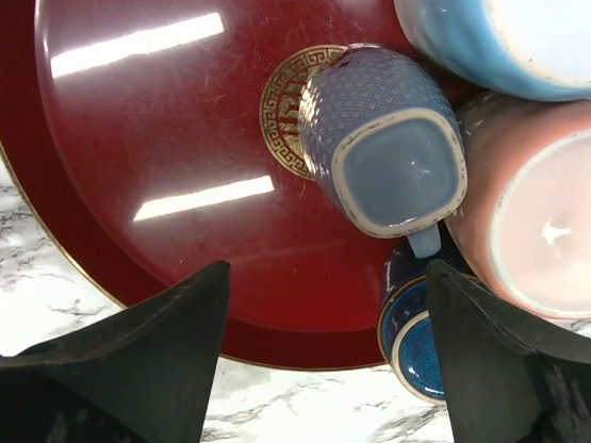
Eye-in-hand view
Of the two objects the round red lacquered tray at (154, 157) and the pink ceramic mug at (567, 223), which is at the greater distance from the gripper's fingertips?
round red lacquered tray
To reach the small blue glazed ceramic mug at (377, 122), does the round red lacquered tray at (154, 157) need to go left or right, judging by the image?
right
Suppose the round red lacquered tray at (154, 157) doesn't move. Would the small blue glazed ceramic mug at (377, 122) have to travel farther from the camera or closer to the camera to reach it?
farther
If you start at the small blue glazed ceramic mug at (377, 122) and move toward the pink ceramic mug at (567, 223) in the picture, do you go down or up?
down
